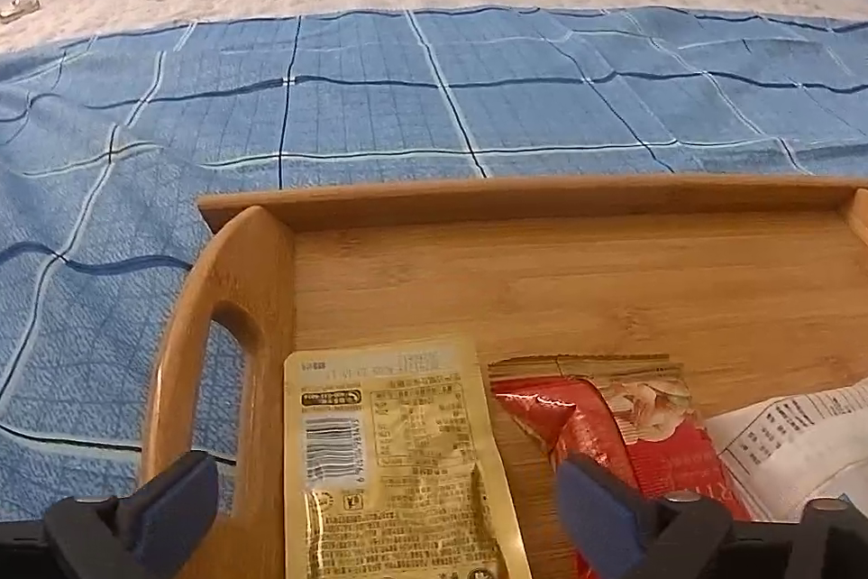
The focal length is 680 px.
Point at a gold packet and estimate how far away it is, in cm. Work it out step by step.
Location: (396, 480)
Edge pixels: (284, 497), (509, 493)
Span in pixels = sqrt((509 - 284)**2 + (497 - 493)**2) = 225 px
Actual span ~ 6.3 cm
Distance from the camera = focal length * actual span / span in pixels = 680 * 6.3 / 225 = 19.0 cm
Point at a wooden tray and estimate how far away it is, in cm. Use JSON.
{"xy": [576, 272], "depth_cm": 27.3}
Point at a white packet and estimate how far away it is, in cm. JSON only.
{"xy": [855, 462], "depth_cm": 15.2}
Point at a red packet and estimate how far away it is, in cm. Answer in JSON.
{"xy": [630, 435], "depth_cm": 16.3}
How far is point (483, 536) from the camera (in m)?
0.173
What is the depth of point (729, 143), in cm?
38.9
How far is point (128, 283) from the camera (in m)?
0.276
